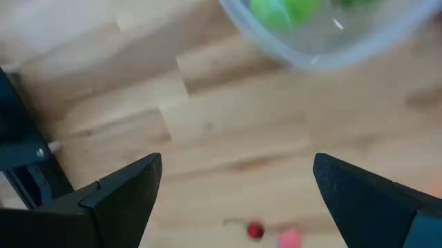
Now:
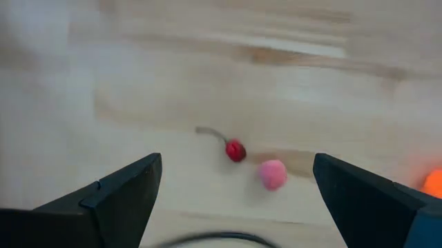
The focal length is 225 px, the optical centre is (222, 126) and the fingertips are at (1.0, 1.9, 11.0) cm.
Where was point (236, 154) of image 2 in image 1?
[256, 232]
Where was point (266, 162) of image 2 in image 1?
[285, 231]
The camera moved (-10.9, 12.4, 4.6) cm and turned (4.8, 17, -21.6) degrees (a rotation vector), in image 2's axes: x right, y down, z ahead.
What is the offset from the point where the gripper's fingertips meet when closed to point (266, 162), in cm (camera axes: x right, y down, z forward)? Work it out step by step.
In image 1: (285, 231)
Lens distortion: small
Without the rotation = (285, 231) rotated by (-4.8, -17, 21.6) degrees = (172, 257)
Parallax in y = 257 - 162 = 95 px
Pixels from centre = 257 - 126 = 131 px
Depth = (focal length * move down - pixels from centre * move ahead) / parallax = (225 * 12.4 - 131 * 4.6) / 95 = (2790 - 602.6) / 95 = 2187.4 / 95 = 23.0 cm
Right of the camera = (x - centre x) * depth / focal length = (266 - 222) * 23.0 / 225 = 4.5 cm
Down from the camera = (y - centre y) * depth / focal length = (162 - 126) * 23.0 / 225 = 3.7 cm
From the fingertips = (right, down, depth) - fingertips = (4.5, 3.7, 23.0) - (1.0, 1.9, 11.0) = (3.5, 1.8, 12.0) cm
Between the fingers? no
